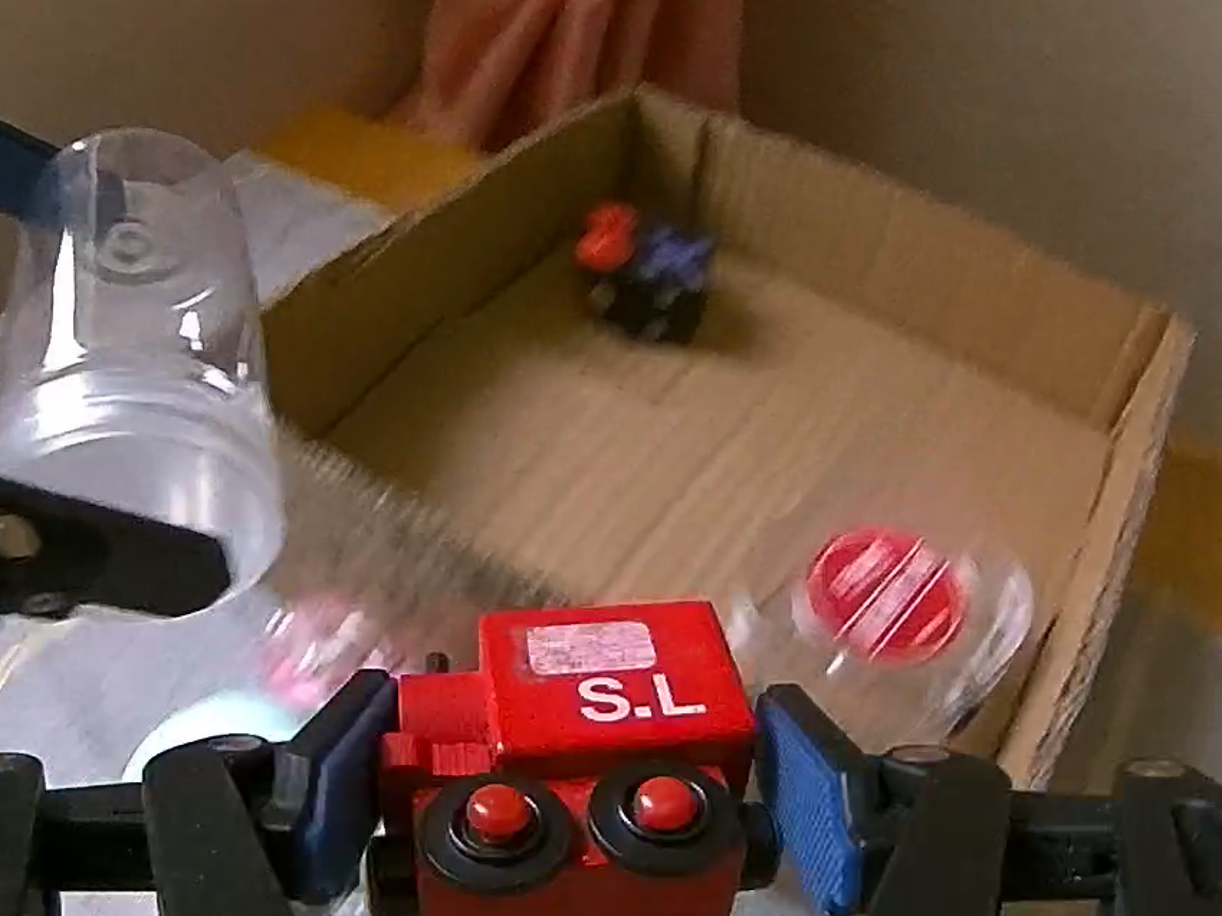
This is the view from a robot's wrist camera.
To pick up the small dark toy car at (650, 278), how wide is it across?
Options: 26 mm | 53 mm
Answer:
53 mm
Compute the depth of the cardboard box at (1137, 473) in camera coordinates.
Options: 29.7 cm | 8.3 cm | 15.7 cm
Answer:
29.7 cm
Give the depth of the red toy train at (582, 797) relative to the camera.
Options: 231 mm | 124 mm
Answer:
124 mm
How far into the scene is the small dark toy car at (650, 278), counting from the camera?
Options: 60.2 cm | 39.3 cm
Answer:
39.3 cm
